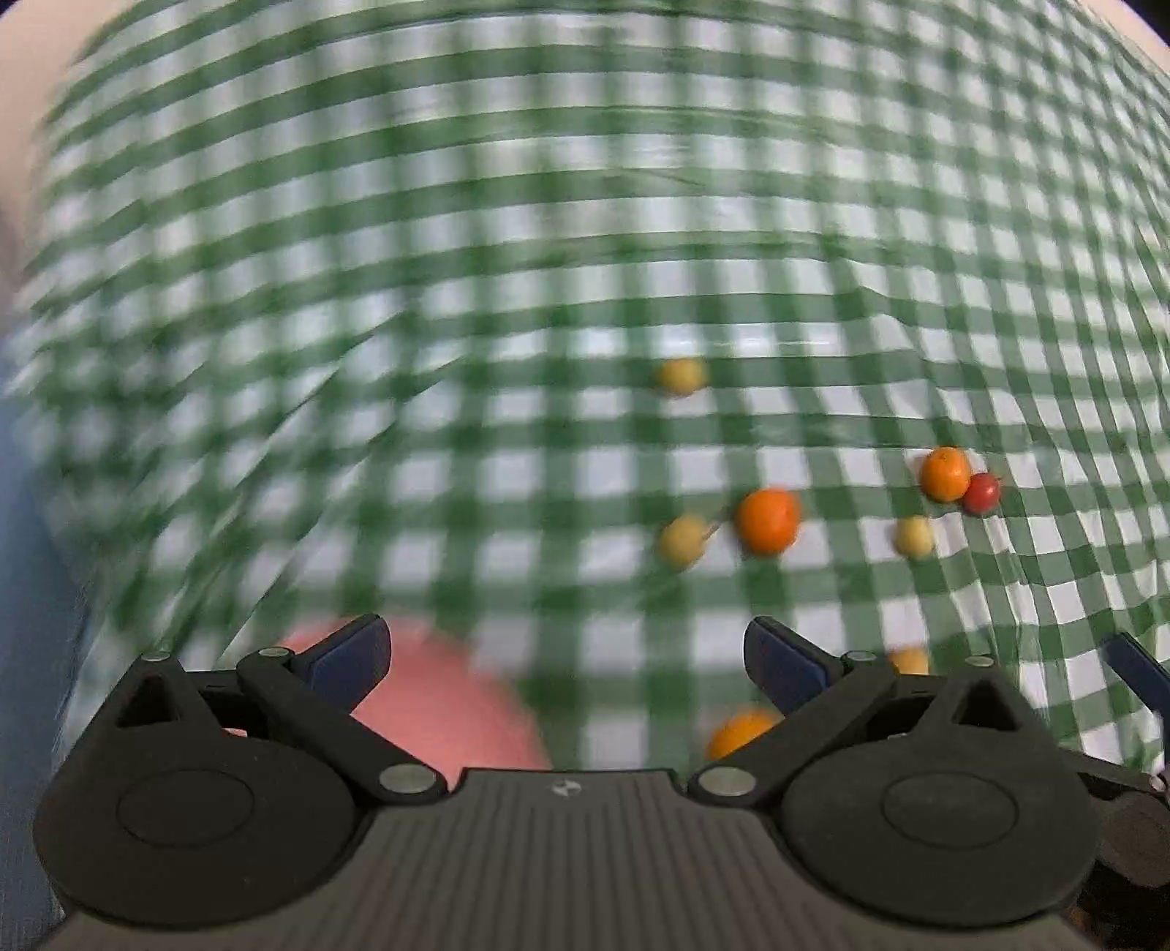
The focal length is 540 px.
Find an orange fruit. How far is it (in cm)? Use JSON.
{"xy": [766, 520], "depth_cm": 30.3}
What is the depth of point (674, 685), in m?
0.278
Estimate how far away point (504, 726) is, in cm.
25.3
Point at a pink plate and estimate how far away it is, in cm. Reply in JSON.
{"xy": [454, 710], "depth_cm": 26.3}
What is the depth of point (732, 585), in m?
0.309
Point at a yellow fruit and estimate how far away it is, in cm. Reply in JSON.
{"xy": [682, 375], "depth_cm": 37.7}
